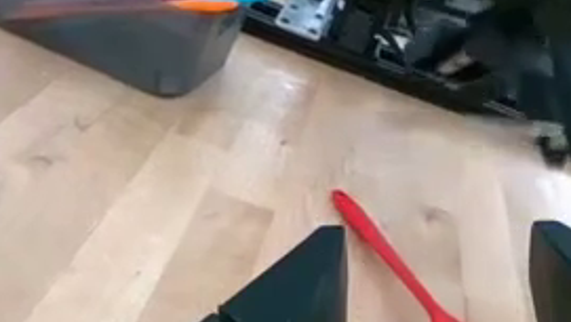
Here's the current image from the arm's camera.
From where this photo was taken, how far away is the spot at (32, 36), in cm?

54.7

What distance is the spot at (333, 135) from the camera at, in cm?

57.6

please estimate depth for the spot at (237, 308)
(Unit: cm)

7.8

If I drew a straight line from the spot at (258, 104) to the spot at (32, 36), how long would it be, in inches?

7.1

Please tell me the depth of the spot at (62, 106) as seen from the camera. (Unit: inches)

19.3

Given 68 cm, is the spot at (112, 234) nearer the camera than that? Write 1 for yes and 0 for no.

1

